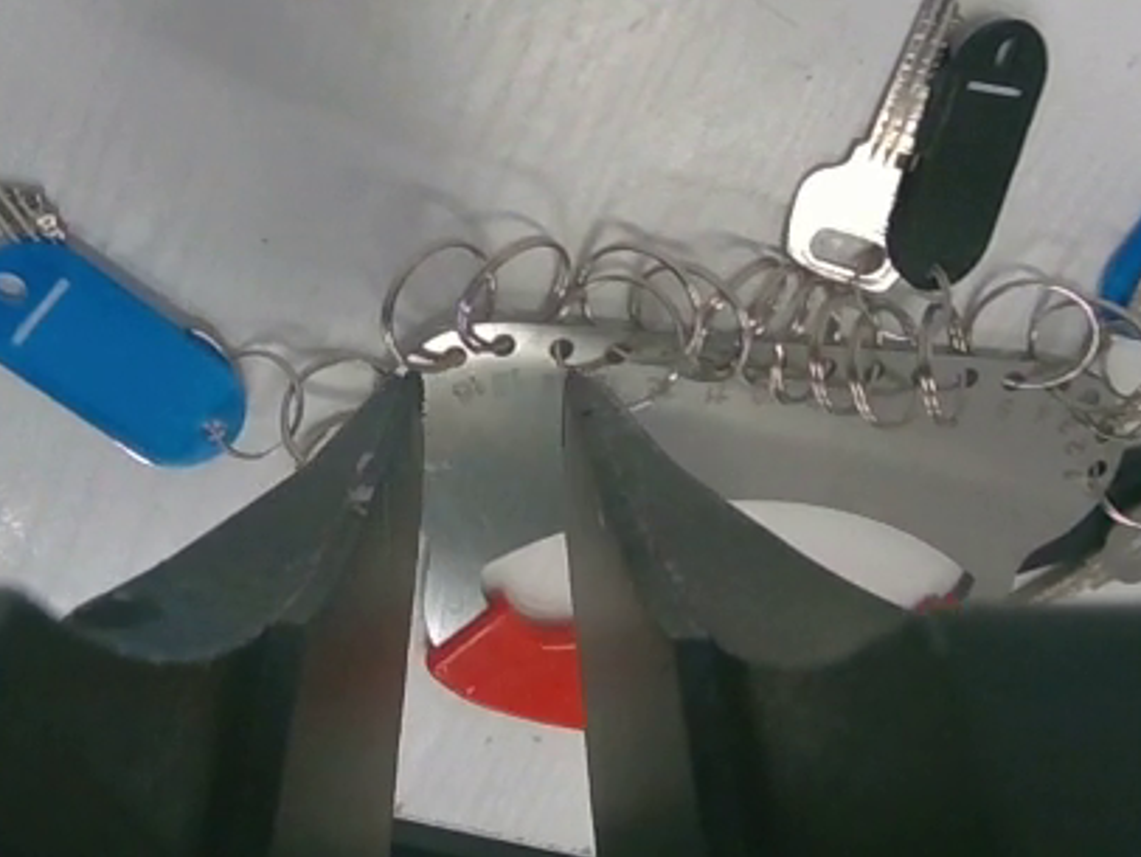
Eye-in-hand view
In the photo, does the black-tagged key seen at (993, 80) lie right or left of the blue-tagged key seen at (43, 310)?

right

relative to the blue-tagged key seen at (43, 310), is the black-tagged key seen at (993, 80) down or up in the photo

up

